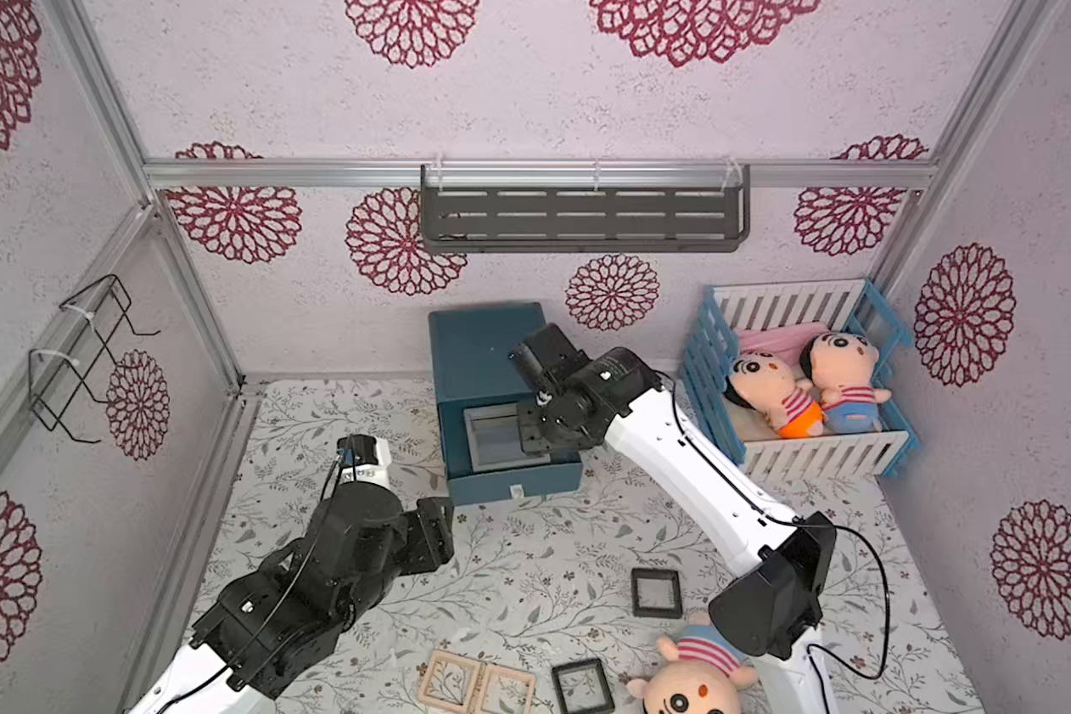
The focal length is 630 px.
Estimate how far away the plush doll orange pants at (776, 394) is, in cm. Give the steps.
Physical span ≈ 18.0 cm
Endpoints: (729, 365), (822, 424)
Span in pixels = sqrt((822 - 729)^2 + (424 - 365)^2) = 110 px
Distance = focal length * physical span / span in pixels = 630 * 18.0 / 110 = 103.1 cm
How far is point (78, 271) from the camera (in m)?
0.840
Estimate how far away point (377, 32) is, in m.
0.820
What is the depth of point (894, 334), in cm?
103.4
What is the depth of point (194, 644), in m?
0.460
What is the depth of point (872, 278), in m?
1.103
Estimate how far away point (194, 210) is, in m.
1.008
